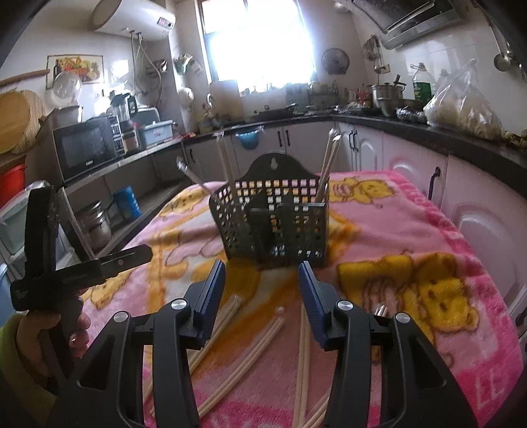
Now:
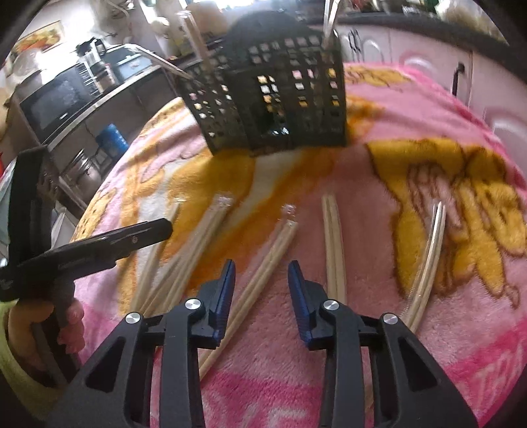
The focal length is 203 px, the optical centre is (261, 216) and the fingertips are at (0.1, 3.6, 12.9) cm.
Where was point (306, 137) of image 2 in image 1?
[298, 258]
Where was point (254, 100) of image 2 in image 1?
[264, 228]
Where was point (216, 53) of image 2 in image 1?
[240, 179]
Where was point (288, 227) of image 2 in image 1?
[278, 321]
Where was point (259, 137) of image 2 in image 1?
[265, 255]
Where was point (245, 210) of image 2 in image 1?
[251, 308]
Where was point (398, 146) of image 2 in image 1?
[361, 267]
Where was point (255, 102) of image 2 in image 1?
[265, 231]
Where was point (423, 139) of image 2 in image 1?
[381, 259]
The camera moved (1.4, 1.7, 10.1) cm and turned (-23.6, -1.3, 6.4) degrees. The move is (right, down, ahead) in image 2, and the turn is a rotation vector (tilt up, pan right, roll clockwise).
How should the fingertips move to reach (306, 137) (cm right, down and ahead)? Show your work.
In image 1: (298, 258)
Lens distortion: too large to triangulate
Depth by eye ≈ 19.8 cm
Right of the camera ≈ 4.7 cm
Down from the camera ≈ -8.3 cm
Offset = (right, down, depth) − fingertips = (4.7, -8.3, 19.8) − (0.1, 3.6, 12.9) = (4.6, -11.9, 6.9) cm
Would closing now pinch that exact spot? no
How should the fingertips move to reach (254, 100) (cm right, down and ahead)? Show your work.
In image 1: (264, 228)
Lens distortion: too large to triangulate
Depth by eye ≈ 18.0 cm
Right of the camera ≈ -0.8 cm
Down from the camera ≈ -11.7 cm
Offset = (right, down, depth) − fingertips = (-0.8, -11.7, 18.0) − (0.1, 3.6, 12.9) = (-0.9, -15.3, 5.1) cm
Would closing now pinch that exact spot? no
